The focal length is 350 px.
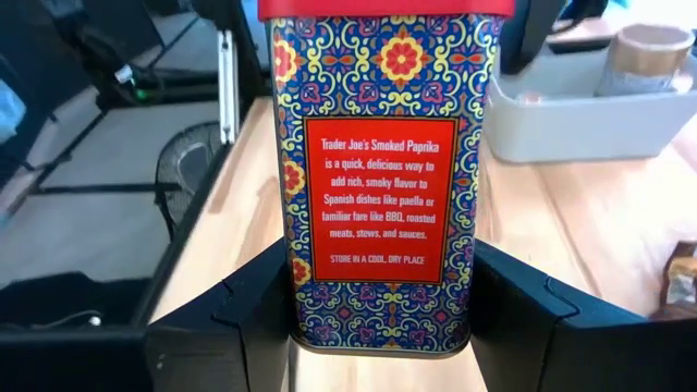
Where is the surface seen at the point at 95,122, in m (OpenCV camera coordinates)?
(-1.606, -0.452, 2.240)

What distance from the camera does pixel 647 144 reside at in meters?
0.357

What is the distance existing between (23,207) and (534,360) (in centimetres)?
233.6

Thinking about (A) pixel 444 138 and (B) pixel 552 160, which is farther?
(B) pixel 552 160

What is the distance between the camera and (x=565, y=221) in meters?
0.330

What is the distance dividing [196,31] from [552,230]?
3.554 metres

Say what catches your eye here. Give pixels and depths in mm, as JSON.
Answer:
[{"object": "patterned smoked-paprika tin", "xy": [379, 186], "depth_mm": 73}]

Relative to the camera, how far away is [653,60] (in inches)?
12.43

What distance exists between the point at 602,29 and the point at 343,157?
69.9 cm

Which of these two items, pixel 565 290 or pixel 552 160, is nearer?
pixel 565 290

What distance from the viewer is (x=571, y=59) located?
42.8 centimetres

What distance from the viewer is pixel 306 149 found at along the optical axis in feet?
0.236

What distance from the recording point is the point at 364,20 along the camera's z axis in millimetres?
63

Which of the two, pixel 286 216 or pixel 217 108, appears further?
pixel 217 108

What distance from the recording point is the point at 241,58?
506 mm

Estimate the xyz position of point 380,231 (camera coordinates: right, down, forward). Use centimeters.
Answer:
(0.7, 0.8, 7.6)

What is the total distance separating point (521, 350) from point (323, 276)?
0.044 meters

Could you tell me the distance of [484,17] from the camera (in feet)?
0.203
